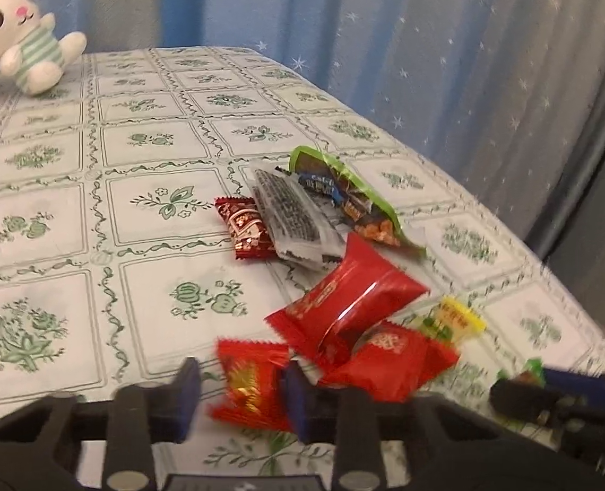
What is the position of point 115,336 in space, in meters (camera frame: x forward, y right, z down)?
(0.167, -0.087, 0.043)

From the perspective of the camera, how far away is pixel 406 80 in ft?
2.554

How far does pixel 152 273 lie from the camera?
202 mm

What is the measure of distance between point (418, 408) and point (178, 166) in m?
0.253

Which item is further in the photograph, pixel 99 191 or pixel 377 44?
pixel 377 44

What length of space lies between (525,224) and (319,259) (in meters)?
1.110

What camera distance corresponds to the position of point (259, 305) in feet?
0.666

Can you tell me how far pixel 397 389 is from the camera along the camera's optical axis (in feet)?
0.508

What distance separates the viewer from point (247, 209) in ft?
0.784

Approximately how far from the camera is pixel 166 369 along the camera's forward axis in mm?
162

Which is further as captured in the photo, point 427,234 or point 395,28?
point 395,28

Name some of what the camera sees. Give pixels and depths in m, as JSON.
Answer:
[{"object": "small dark red packet", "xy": [248, 229], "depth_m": 0.228}, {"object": "plush rabbit", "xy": [14, 38], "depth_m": 0.310}, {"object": "grey-printed sachet", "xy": [295, 216], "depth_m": 0.226}, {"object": "green-rimmed bag", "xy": [348, 197], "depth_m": 0.264}]

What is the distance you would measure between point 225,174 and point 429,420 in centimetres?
24.6

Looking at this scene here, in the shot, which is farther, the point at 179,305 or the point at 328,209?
the point at 328,209

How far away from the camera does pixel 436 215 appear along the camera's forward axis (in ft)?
1.032

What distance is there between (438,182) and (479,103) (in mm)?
739

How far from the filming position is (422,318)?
219mm

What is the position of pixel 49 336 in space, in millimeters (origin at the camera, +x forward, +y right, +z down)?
(157, -119, 42)
